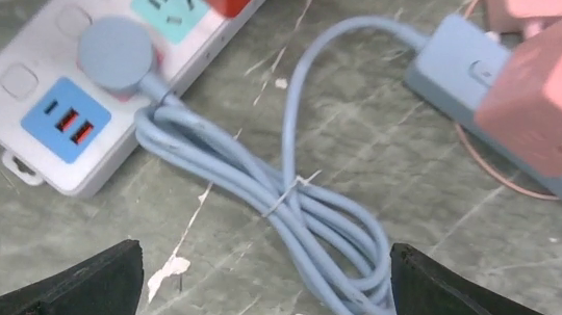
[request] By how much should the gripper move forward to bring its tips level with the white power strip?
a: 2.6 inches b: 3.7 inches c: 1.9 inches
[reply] b: 3.7 inches
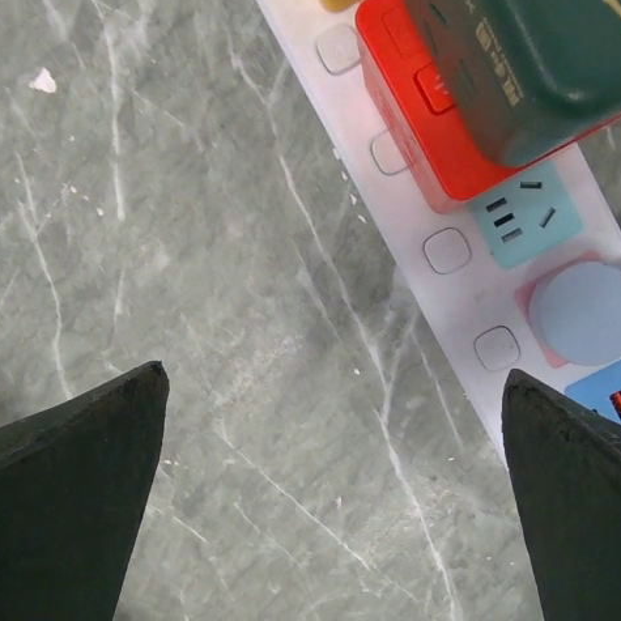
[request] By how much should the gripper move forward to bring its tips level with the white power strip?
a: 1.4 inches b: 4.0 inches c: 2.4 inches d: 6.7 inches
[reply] c: 2.4 inches
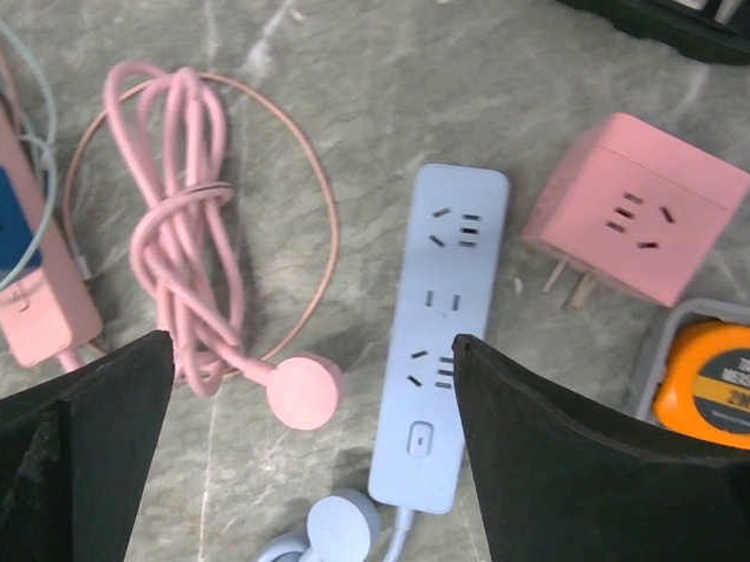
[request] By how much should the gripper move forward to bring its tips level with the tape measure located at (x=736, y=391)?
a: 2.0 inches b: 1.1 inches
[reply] b: 1.1 inches
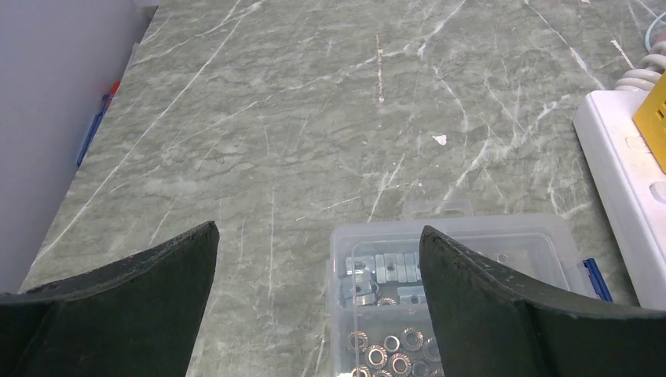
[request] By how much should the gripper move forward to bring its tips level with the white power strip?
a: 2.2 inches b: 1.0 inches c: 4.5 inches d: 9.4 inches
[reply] a: 2.2 inches
